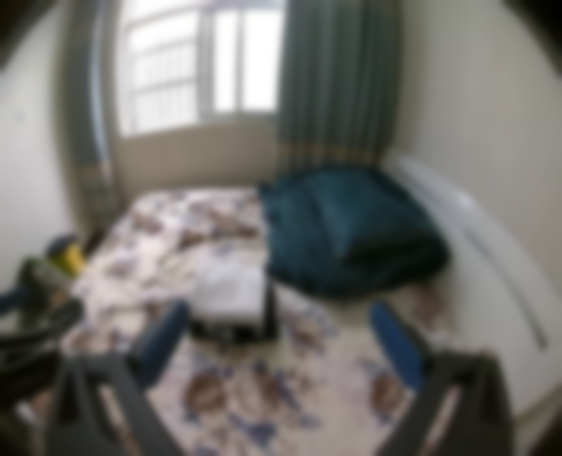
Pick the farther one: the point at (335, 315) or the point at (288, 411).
The point at (335, 315).
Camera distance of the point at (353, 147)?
About 138.6 cm.
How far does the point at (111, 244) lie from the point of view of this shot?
About 98.4 cm.
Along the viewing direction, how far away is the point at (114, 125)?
About 122.2 cm.
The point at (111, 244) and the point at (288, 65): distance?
About 154.9 cm.
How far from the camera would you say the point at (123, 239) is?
About 100.4 cm.
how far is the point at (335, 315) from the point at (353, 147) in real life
About 119.1 cm.
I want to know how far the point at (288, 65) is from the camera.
About 102.4 cm.
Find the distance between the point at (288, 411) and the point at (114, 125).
About 217.6 cm.
